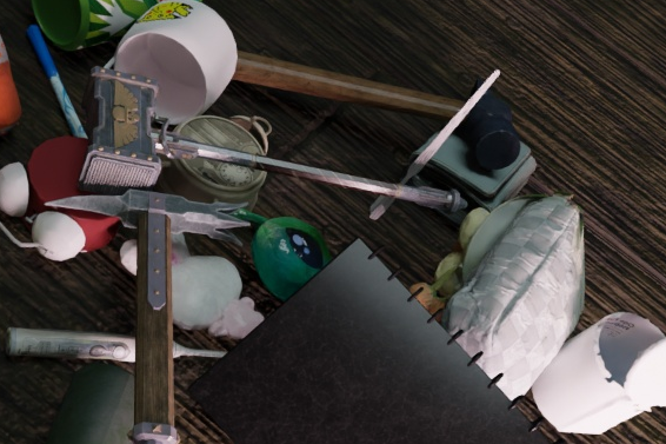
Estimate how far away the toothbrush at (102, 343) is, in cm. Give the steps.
Opposite edges: (7, 341), (225, 354)
Actual size across the line of sight ≈ 15.7 cm
Size in pixels = sqrt((225 - 7)^2 + (354 - 341)^2) = 218 px
Focal length ≈ 1080 px
Distance = focal length * actual size / size in pixels = 1080 * 15.7 / 218 = 77.8 cm
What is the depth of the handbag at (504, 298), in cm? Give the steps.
Opposite edges: (579, 209), (467, 354)
Actual size across the line of sight ≈ 14.9 cm
Size in pixels = sqrt((579 - 467)^2 + (354 - 209)^2) = 183 px
Distance = focal length * actual size / size in pixels = 1080 * 14.9 / 183 = 87.9 cm
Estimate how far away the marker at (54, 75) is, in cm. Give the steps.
Opposite edges: (29, 24), (80, 137)
Actual size across the line of sight ≈ 10.4 cm
Size in pixels = sqrt((80 - 29)^2 + (137 - 24)^2) = 124 px
Distance = focal length * actual size / size in pixels = 1080 * 10.4 / 124 = 90.6 cm
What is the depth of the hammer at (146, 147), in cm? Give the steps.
Opposite edges: (79, 181), (466, 203)
Actual size across the line of sight ≈ 30.6 cm
Size in pixels = sqrt((466 - 79)^2 + (203 - 181)^2) = 388 px
Distance = focal length * actual size / size in pixels = 1080 * 30.6 / 388 = 85.2 cm
